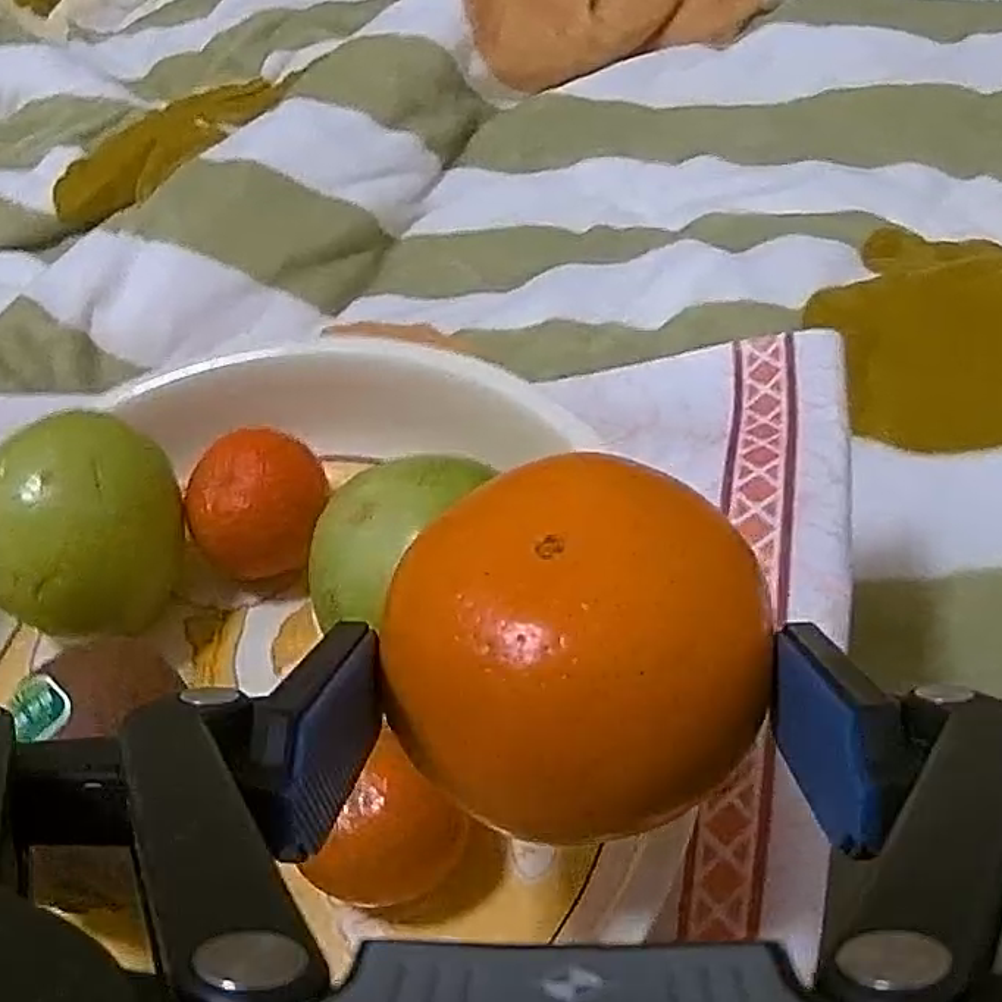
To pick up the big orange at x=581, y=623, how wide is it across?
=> ~4.8 cm
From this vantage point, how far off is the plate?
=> ~27.5 cm
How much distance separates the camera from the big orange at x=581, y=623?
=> ~12.3 cm
